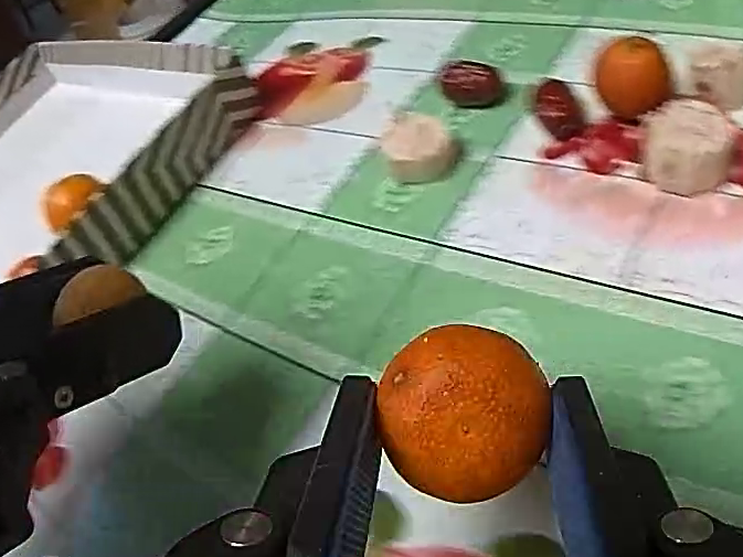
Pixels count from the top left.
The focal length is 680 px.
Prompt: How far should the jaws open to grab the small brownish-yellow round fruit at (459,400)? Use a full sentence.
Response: The real-world width of the small brownish-yellow round fruit at (459,400) is close to 2.9 cm.

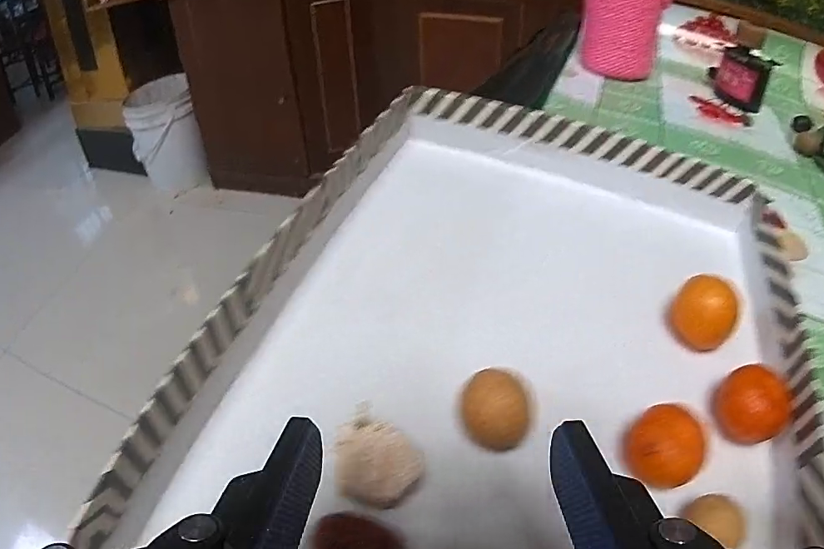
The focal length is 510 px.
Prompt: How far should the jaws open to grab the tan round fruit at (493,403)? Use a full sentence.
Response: The real-world width of the tan round fruit at (493,403) is close to 2.4 cm.

